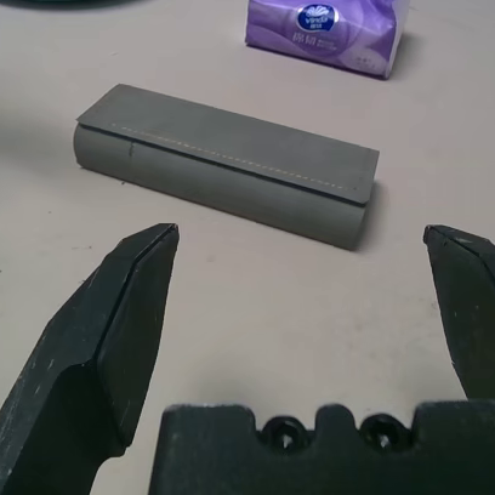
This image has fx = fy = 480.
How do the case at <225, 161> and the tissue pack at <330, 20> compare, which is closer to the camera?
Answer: I'd say the case.
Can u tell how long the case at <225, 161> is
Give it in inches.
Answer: 5.8 in end to end.
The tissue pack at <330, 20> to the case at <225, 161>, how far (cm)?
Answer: Somewhere around 18.0 cm.
